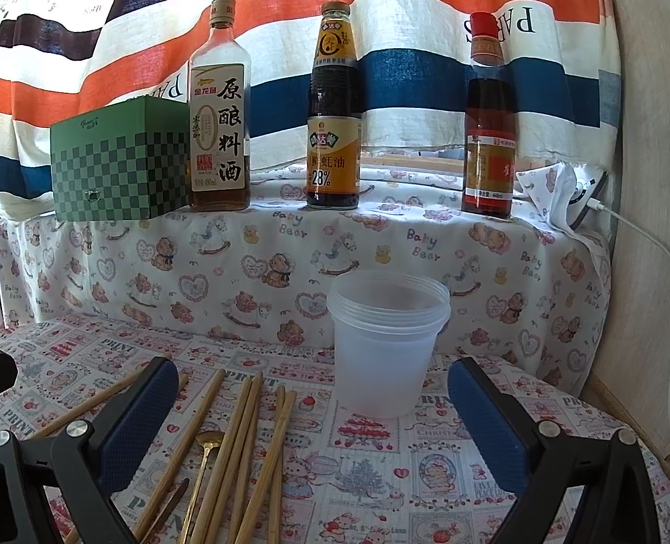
range to pixel [183, 516] (mm): 139
deeper object, pixel [172, 137] vs pixel [293, 163]: pixel [293, 163]
pixel [278, 493] depth from viewpoint (mm): 168
larger camera distance pixel [277, 12] or pixel [492, 408]: pixel [277, 12]
pixel [432, 420] range from camera (mm): 246
